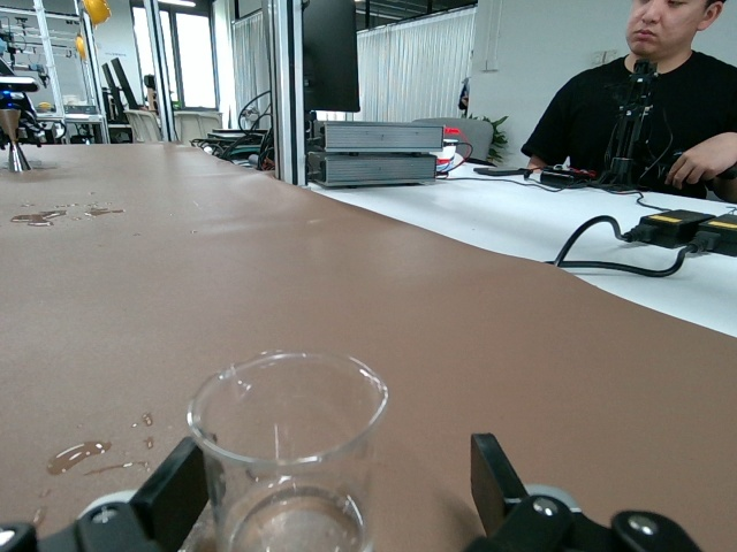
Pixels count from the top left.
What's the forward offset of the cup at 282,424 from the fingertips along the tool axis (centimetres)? 2.0 cm
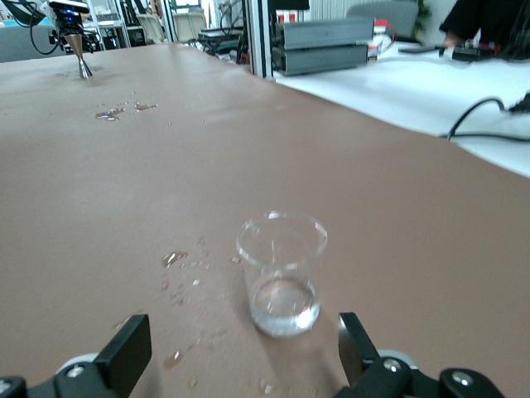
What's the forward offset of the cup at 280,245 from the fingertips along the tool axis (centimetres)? 10.4 cm
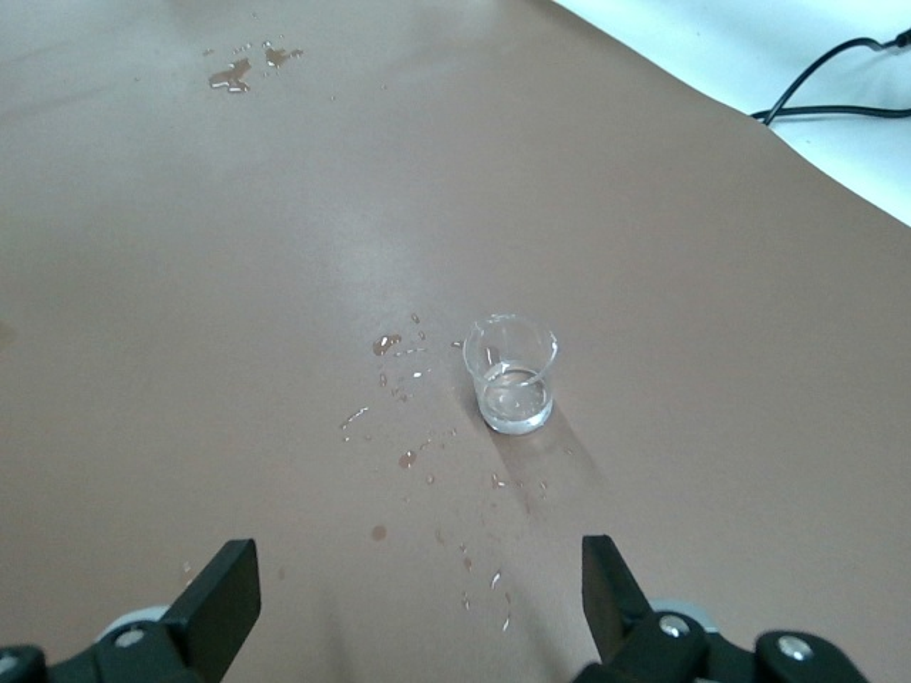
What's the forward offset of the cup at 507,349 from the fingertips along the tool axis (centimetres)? 20.6 cm
